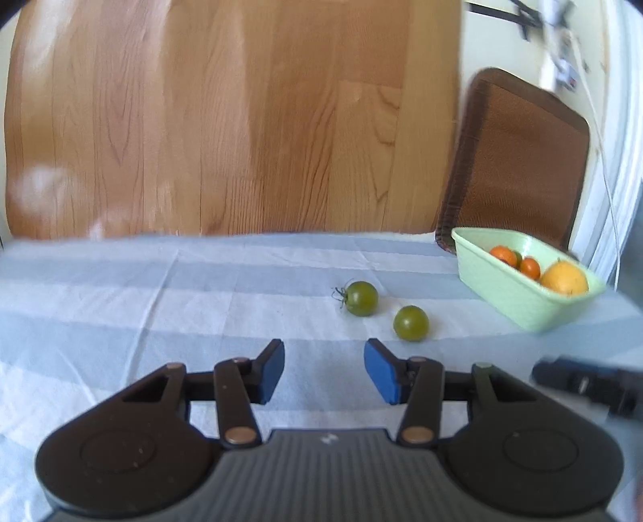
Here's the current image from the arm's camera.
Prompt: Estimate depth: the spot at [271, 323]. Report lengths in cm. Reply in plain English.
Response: The spot at [271, 323] has a depth from the camera of 22.4 centimeters.

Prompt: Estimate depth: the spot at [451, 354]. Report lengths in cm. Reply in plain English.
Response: The spot at [451, 354] has a depth from the camera of 21.1 centimeters.

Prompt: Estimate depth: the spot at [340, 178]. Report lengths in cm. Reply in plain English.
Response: The spot at [340, 178] has a depth from the camera of 40.3 centimeters.

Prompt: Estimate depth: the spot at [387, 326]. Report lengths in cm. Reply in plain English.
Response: The spot at [387, 326] has a depth from the camera of 23.8 centimeters.

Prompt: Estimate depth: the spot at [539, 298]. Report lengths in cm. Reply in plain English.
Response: The spot at [539, 298] has a depth from the camera of 21.6 centimeters.

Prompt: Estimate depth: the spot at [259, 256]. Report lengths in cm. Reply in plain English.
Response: The spot at [259, 256] has a depth from the camera of 33.7 centimeters.

